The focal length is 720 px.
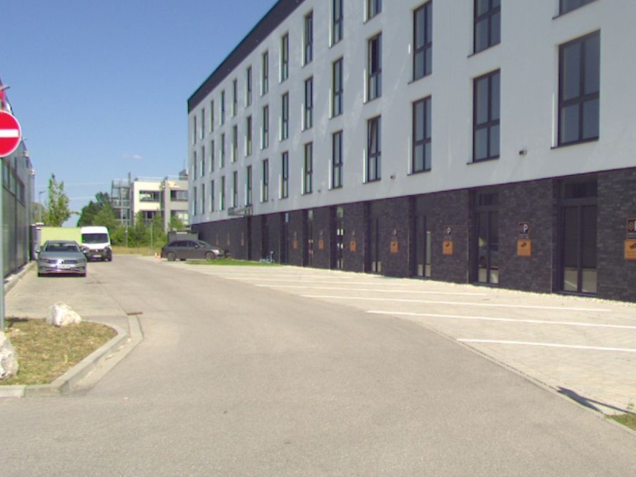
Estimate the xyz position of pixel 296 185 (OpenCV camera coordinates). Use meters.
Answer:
(-1.08, -2.65, 37.62)

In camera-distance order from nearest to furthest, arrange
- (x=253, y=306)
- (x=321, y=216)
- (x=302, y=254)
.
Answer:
(x=253, y=306) < (x=321, y=216) < (x=302, y=254)

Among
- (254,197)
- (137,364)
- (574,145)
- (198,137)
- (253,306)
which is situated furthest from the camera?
(198,137)

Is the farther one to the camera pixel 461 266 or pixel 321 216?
pixel 321 216

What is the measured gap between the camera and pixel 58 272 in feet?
97.0

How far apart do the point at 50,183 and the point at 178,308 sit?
46.1 metres

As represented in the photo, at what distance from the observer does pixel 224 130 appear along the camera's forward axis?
53.9 m

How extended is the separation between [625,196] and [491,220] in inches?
232

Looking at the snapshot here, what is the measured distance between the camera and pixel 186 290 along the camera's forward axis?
21.4 meters

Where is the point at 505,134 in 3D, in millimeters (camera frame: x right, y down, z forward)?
(5202, -2795, 19596)

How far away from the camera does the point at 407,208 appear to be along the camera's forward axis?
25.4 metres

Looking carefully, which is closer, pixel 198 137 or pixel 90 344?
pixel 90 344

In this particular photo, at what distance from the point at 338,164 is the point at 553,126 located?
1535 centimetres

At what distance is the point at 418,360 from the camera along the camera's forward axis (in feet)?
26.8

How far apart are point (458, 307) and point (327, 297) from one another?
3.96 metres

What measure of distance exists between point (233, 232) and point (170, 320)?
126 feet

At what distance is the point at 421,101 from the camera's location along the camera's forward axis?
24.8 metres

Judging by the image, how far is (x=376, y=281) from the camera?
78.5 ft

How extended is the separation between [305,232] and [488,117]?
1758 centimetres

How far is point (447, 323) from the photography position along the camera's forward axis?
11703 mm

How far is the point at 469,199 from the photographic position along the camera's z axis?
71.0 feet

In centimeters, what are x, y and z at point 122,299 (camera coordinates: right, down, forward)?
(-489, 151, 1862)

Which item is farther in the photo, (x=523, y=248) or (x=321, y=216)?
(x=321, y=216)
